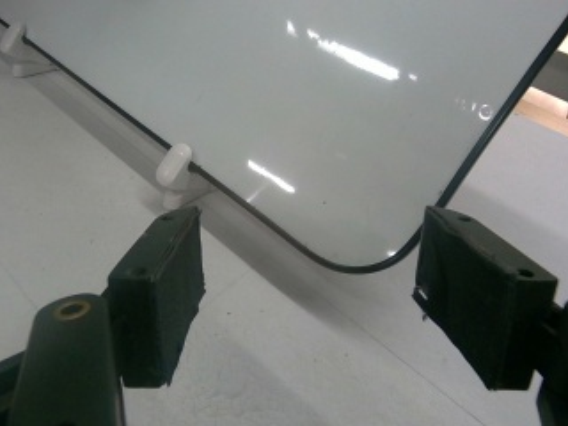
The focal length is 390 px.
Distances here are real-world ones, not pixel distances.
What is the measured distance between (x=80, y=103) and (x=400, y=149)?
0.215 metres

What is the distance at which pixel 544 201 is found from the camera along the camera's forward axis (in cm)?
26.9

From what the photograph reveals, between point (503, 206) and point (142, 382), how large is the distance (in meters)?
0.255

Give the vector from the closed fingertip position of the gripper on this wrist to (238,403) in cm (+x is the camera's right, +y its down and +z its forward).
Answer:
(-2.4, 6.5, 3.2)

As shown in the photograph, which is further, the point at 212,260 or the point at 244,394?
the point at 212,260

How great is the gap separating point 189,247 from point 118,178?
0.149 m

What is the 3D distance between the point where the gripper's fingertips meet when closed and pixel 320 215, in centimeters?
5.2

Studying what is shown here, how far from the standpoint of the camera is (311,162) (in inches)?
6.57

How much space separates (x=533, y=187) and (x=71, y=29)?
0.326 meters

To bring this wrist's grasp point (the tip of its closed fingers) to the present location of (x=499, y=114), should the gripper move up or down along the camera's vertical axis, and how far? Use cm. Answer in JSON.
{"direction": "up", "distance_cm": 4.3}

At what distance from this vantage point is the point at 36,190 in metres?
0.198

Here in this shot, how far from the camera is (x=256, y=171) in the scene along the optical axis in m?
0.176

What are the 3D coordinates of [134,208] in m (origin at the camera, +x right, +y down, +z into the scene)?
(-0.079, -0.002, 0.201)

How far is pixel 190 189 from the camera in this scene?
201mm

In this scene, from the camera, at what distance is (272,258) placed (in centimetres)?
19.4

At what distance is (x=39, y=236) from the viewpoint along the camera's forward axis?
0.179 meters

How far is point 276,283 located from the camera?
18.4 cm

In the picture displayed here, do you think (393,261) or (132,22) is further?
(132,22)

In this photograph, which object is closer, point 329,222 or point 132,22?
point 329,222

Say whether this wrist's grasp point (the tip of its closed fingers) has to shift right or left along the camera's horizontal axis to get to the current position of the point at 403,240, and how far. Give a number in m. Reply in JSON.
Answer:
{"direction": "right", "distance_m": 0.040}

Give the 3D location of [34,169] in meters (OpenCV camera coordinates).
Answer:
(-0.137, -0.024, 0.208)

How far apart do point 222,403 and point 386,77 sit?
0.143 metres

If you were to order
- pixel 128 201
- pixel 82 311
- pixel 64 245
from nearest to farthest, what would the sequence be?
pixel 82 311 < pixel 64 245 < pixel 128 201

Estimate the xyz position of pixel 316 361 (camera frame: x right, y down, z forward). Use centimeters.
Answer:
(1.4, 6.2, 16.1)

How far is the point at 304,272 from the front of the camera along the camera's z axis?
19.2cm

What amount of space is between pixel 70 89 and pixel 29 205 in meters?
0.113

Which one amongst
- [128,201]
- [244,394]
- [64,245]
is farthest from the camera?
[128,201]
